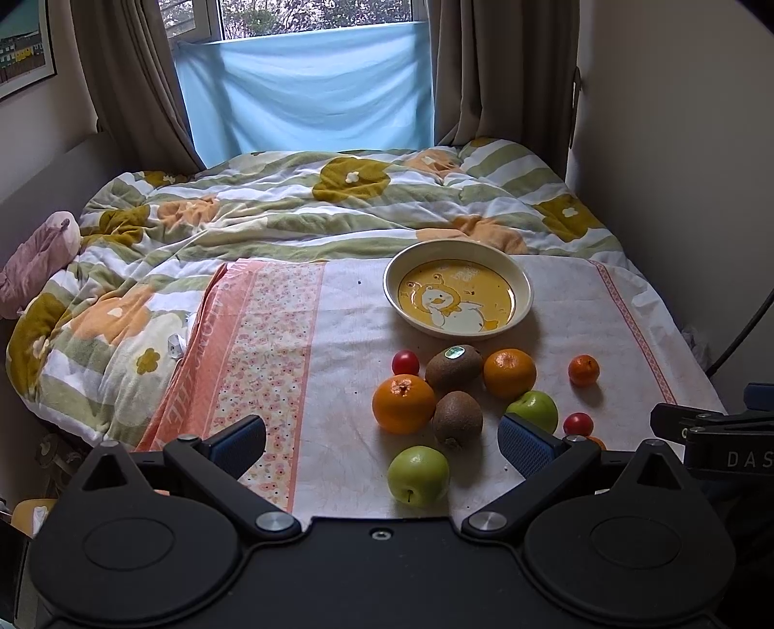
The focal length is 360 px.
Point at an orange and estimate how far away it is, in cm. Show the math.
Pixel: (404, 400)
Edges: (372, 404), (435, 404)
Apparent size = 435 - 372 = 63 px
Actual size ≈ 6.1 cm
Distance from the camera = focal length · actual size / apparent size = 360 · 6.1 / 63 = 34.9 cm
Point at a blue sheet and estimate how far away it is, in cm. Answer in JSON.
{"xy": [358, 86], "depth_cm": 132.5}
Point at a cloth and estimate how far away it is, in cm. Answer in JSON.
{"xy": [503, 60], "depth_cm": 99.5}
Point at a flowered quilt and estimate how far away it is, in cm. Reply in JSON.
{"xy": [90, 359], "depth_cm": 65.1}
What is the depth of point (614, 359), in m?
0.403
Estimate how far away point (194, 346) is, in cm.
41.2
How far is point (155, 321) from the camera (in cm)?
76.1
